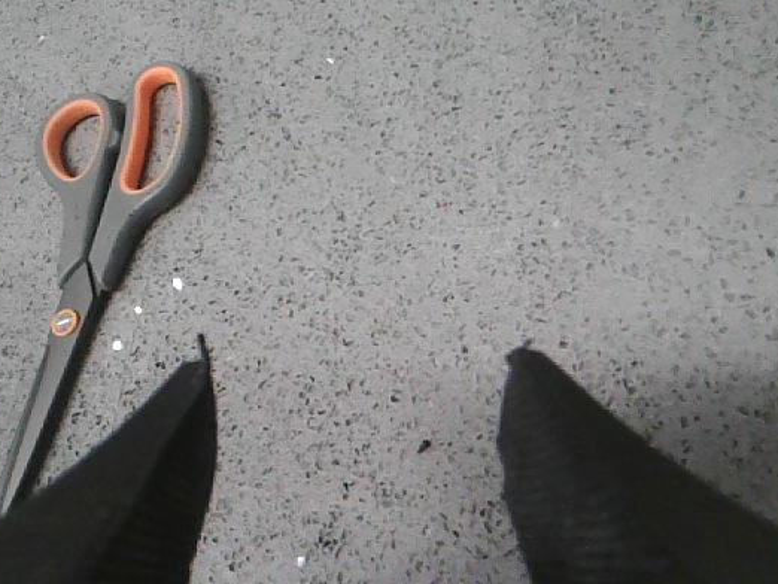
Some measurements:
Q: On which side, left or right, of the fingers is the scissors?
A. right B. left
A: B
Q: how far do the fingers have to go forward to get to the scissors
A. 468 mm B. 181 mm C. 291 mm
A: B
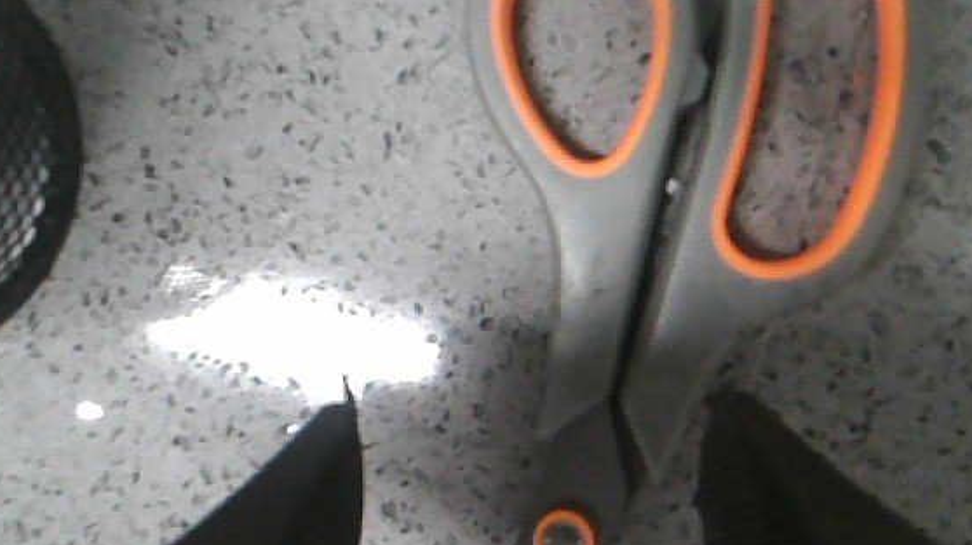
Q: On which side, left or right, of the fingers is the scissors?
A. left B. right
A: B
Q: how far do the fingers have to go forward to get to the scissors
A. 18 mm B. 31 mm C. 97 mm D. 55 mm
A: B
